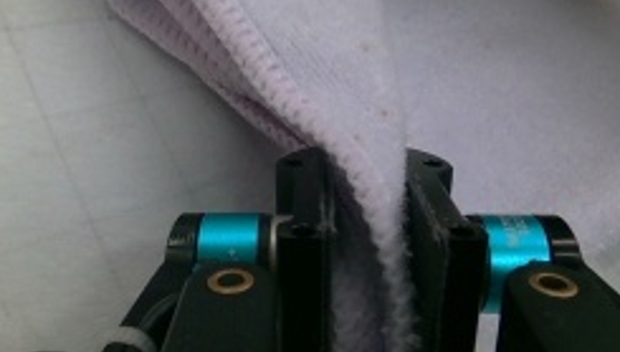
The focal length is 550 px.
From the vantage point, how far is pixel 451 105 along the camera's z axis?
14.1 centimetres

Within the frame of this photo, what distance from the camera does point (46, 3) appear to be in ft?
0.390

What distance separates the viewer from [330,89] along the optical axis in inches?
3.76

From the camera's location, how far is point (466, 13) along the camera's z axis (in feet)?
0.556

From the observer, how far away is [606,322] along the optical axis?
0.203 ft

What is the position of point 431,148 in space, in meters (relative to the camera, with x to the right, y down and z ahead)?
(0.028, -0.006, 0.127)

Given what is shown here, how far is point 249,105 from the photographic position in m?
0.109

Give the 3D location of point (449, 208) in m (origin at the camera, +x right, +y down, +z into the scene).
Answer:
(0.020, 0.005, 0.079)

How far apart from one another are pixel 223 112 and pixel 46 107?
35 mm

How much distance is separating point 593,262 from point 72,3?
13.9 cm

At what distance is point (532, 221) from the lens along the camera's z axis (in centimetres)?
8.0

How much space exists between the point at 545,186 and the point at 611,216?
0.025 metres

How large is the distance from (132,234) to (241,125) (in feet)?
0.104

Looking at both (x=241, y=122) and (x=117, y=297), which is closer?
(x=117, y=297)

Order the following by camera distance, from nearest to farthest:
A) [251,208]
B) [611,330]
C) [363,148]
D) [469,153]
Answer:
1. [611,330]
2. [363,148]
3. [251,208]
4. [469,153]

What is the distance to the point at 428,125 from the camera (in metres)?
0.131

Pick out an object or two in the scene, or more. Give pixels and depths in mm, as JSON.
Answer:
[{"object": "towel", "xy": [477, 56], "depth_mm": 161}]

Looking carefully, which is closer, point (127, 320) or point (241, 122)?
point (127, 320)
